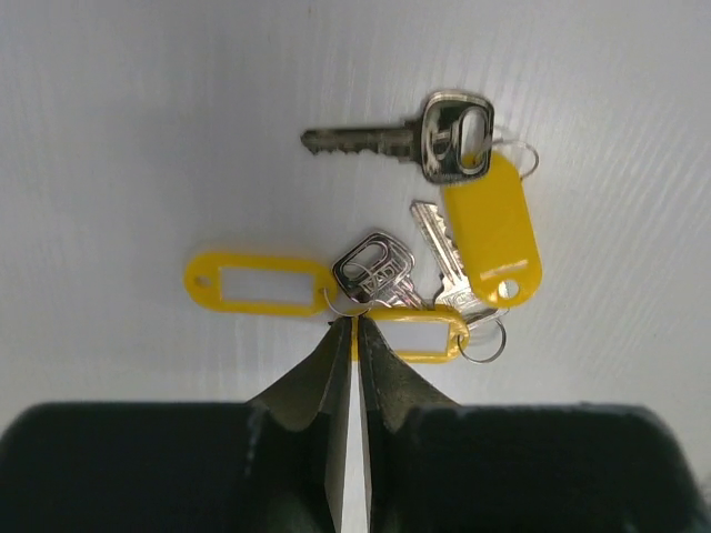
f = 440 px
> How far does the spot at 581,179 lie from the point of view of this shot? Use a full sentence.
The spot at 581,179 appears at a camera distance of 13.1 cm.
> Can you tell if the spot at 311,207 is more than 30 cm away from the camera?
No.
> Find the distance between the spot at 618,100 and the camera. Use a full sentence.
The spot at 618,100 has a depth from the camera of 12.0 cm.
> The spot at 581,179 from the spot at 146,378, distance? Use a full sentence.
The actual distance between the spot at 581,179 and the spot at 146,378 is close to 16.5 cm.
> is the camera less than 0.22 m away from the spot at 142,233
Yes.
